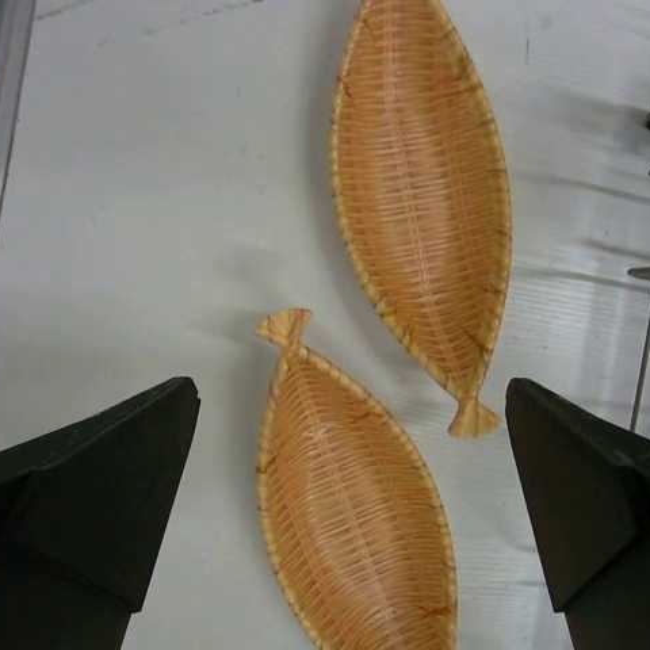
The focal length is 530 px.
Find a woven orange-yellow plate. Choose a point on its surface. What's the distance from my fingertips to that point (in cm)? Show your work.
Where the fingertips would meet: at (357, 390), depth ≈ 14.9 cm
Woven orange-yellow plate: at (421, 192), depth ≈ 33.1 cm
Ahead = object depth − fingertip depth = 33.1 − 14.9 = 18.2 cm
Right of the fingertips ≈ 3.3 cm
Down from the fingertips ≈ -10.3 cm
Distance = √(ahead² + right² + down²) = √(18.2² + 3.3² + (-10.3)²) = 21.2 cm
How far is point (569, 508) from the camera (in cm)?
10.4
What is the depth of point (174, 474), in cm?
13.1
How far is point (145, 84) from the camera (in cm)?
30.4
